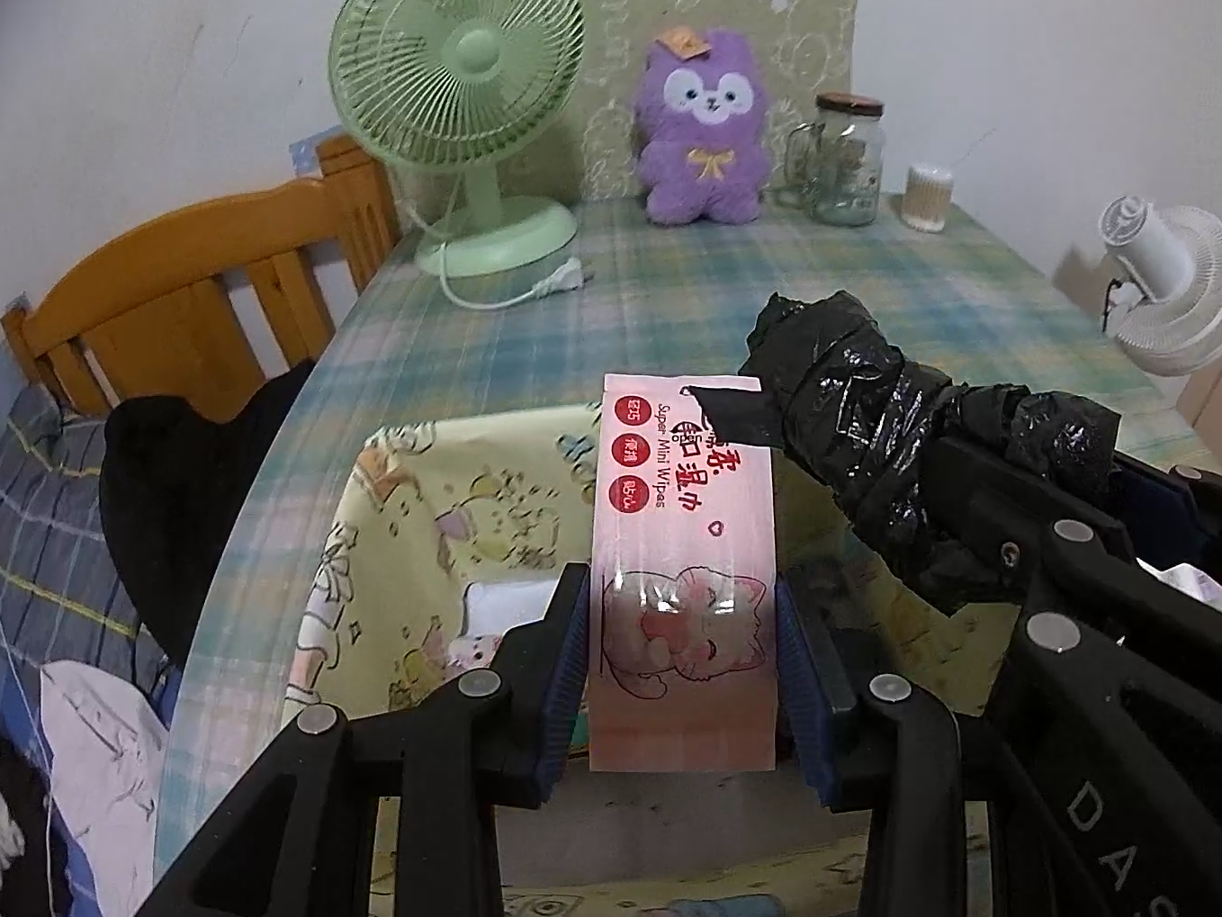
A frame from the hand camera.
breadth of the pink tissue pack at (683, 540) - 1.5 inches.
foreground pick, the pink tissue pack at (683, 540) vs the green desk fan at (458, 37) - The pink tissue pack.
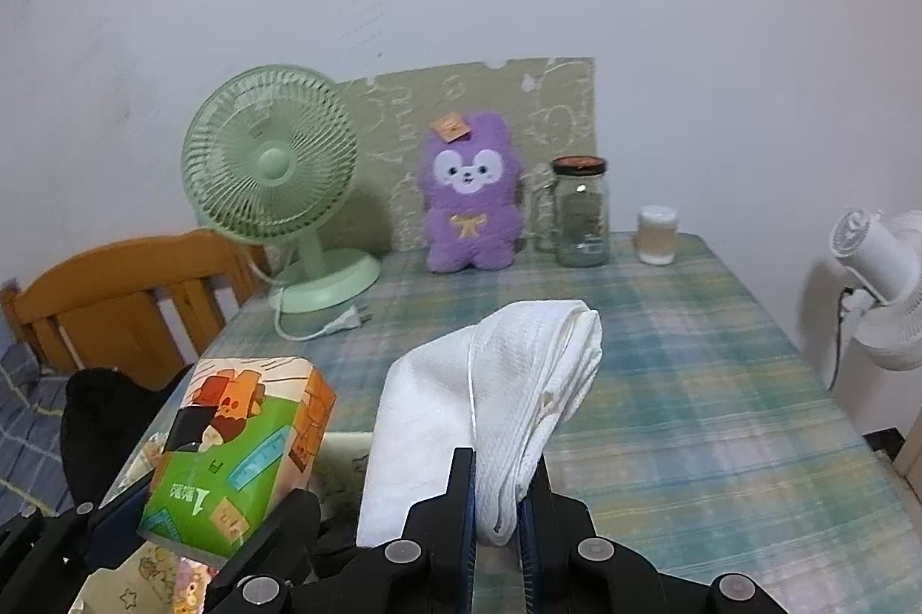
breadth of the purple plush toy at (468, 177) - 5.0 inches.
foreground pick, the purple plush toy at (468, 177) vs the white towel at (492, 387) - The white towel.
